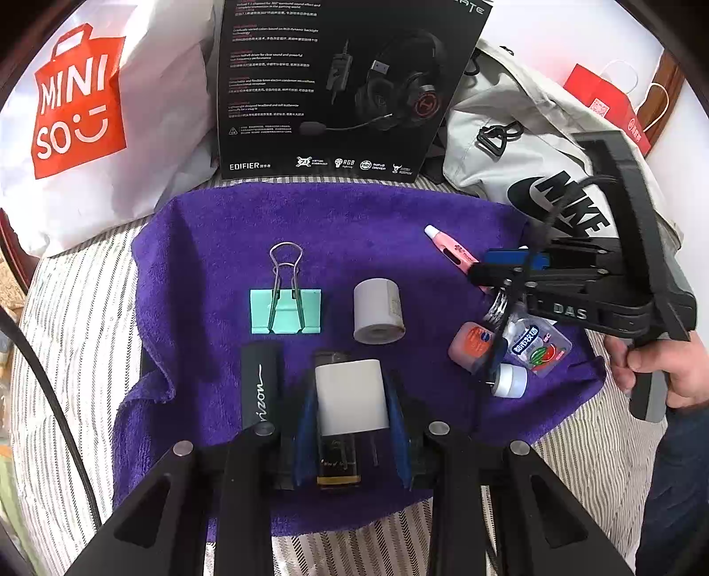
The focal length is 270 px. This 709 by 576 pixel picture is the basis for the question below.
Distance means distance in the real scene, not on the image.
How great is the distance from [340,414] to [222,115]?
0.771 ft

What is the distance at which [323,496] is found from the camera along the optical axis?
0.117m

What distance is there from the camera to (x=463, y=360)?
0.161 metres

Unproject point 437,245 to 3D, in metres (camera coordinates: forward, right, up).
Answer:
(0.225, 0.076, 0.054)

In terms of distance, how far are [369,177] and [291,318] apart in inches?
7.43

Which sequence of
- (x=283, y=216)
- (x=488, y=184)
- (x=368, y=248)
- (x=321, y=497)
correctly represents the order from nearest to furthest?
(x=321, y=497) → (x=283, y=216) → (x=368, y=248) → (x=488, y=184)

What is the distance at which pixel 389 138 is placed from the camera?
0.738 ft

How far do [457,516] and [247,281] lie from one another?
16.9cm

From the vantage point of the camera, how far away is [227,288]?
0.538 feet

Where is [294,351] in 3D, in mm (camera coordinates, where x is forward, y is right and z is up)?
(155, -33, -26)

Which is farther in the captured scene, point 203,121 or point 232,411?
point 203,121

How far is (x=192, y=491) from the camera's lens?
0.168 ft

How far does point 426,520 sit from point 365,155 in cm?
30.4

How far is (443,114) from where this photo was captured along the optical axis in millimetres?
206

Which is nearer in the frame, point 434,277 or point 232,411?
point 232,411

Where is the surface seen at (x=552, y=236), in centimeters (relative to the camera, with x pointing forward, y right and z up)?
(23.0, 22.2, 7.8)

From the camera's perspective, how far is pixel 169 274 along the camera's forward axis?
0.435 ft

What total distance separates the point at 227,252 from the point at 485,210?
0.238m

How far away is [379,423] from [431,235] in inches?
7.08

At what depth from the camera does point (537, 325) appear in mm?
165

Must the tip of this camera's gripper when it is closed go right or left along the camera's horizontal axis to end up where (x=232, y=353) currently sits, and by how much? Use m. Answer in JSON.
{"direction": "left", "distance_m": 0.068}

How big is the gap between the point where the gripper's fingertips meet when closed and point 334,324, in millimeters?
47

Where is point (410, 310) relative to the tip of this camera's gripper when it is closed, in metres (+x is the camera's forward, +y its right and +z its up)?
(0.057, 0.042, 0.033)

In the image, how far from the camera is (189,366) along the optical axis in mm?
129

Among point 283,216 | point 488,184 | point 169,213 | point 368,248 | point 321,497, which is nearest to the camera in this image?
point 321,497

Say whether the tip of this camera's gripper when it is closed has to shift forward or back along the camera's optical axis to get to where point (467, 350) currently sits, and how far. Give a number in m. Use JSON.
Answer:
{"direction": "forward", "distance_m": 0.029}

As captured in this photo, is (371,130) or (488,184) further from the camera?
(488,184)
